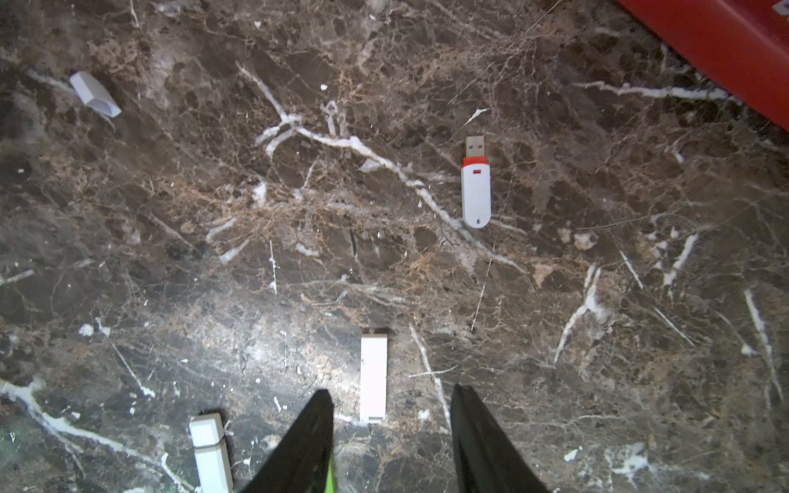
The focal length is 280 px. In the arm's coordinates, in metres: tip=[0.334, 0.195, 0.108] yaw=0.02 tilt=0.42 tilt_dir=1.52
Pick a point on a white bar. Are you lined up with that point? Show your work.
White bar: pixel (374, 341)
Going straight down, the gripper lands at: (389, 316)
Gap right in the image: about -0.011 m
Gap up in the image: about -0.014 m
Image right, in the arm's axes = (cos(yaw), sin(yaw)) = (cos(0.02), sin(0.02)) = (1.000, 0.020)
Image up, in the arm's axes = (-sin(yaw), cos(yaw)) = (-0.020, 1.000)
Move = gap right * image right + gap up * image up = -0.011 * (1.000, 0.020) + (-0.014) * (-0.020, 1.000) = (-0.011, -0.014) m
Target = tip + move = (0.334, 0.195) + (-0.011, -0.014) = (0.323, 0.181) m
Length of the move = sqrt((-0.011)^2 + (-0.014)^2) = 0.018 m
Lined up (within 0.02 m)? 0.018 < 0.02, so yes
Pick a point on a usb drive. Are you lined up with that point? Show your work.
Usb drive: pixel (475, 173)
Going straight down, the gripper lands at: (389, 316)
Gap right in the image: about 0.054 m
Gap up in the image: about 0.091 m
Image right, in the arm's axes = (cos(yaw), sin(yaw)) = (cos(0.02), sin(0.02)) = (1.000, 0.020)
Image up, in the arm's axes = (-sin(yaw), cos(yaw)) = (-0.020, 1.000)
Move = gap right * image right + gap up * image up = 0.054 * (1.000, 0.020) + 0.091 * (-0.020, 1.000) = (0.052, 0.092) m
Target = tip + move = (0.334, 0.195) + (0.052, 0.092) = (0.386, 0.287) m
Length of the move = sqrt(0.052^2 + 0.092^2) = 0.106 m
Lined up (within 0.02 m)? 0.106 >= 0.02, so no
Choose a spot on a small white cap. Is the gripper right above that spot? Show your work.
Small white cap: pixel (206, 430)
Going straight down, the gripper lands at: (389, 316)
Gap right in the image: about -0.124 m
Gap up in the image: about -0.072 m
Image right, in the arm's axes = (cos(yaw), sin(yaw)) = (cos(0.02), sin(0.02)) = (1.000, 0.020)
Image up, in the arm's axes = (-sin(yaw), cos(yaw)) = (-0.020, 1.000)
Move = gap right * image right + gap up * image up = -0.124 * (1.000, 0.020) + (-0.072) * (-0.020, 1.000) = (-0.123, -0.074) m
Target = tip + move = (0.334, 0.195) + (-0.123, -0.074) = (0.211, 0.121) m
Length of the move = sqrt((-0.123)^2 + (-0.074)^2) = 0.144 m
Lined up (within 0.02 m)? 0.144 >= 0.02, so no
